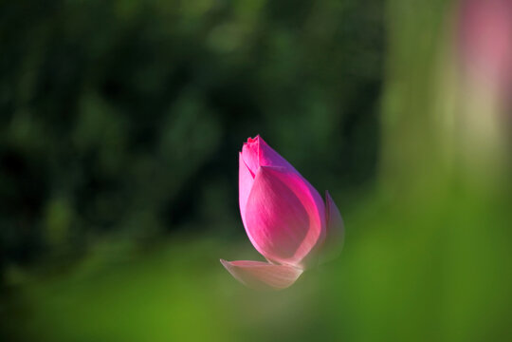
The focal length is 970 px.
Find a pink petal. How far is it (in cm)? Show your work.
Location: (283, 216)
Endpoints: (271, 167), (297, 265)
Span in the image = sqrt((297 - 271)^2 + (265 - 167)^2) = 101 px
Physical span: about 7.3 cm
Distance = focal length * physical span / span in the image = 970 * 7.3 / 101 = 70.1 cm
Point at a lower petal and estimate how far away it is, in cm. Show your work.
Location: (263, 274)
Endpoints: (224, 266), (297, 278)
Span in the image = sqrt((297 - 224)^2 + (278 - 266)^2) = 74 px
Physical span: about 5.2 cm
Distance = focal length * physical span / span in the image = 970 * 5.2 / 74 = 68.2 cm
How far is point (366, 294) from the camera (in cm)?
42.9
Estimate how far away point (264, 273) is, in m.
0.68
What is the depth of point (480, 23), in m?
0.38
